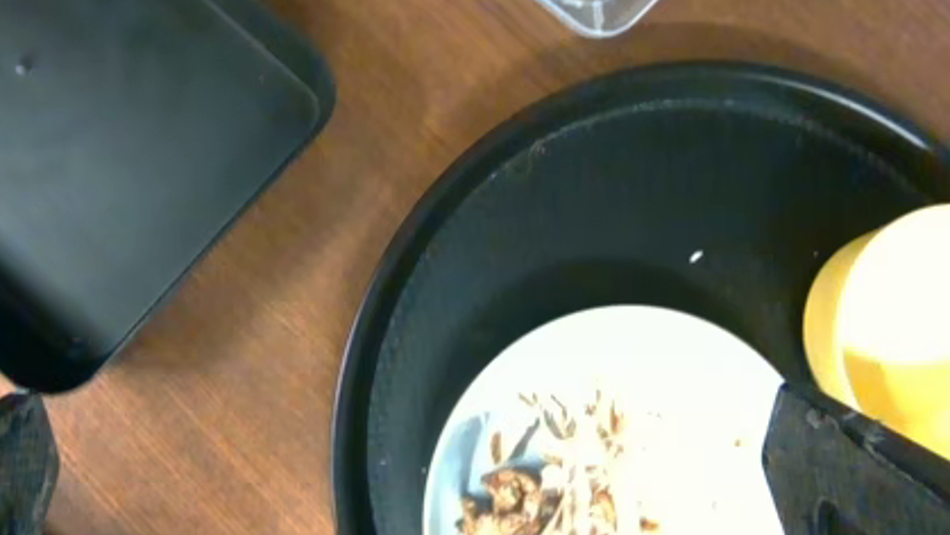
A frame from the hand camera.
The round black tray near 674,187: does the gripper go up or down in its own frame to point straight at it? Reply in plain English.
The gripper should go down.
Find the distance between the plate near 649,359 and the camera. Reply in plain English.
13.6 inches from the camera.
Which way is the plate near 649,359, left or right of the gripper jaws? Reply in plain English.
From what I can see, right.
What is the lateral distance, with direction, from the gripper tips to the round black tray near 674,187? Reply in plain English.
About 5.0 inches to the right, I think.
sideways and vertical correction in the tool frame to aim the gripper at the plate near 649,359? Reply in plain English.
Go 4.3 inches to the right and 6.3 inches down.
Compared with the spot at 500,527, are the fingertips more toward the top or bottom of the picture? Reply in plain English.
The fingertips are nearer the top of the picture than the spot at 500,527.
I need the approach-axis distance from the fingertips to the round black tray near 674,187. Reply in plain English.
Approximately 10.0 inches.
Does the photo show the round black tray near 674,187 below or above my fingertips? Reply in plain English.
The round black tray near 674,187 appears above the fingertips in the photo.
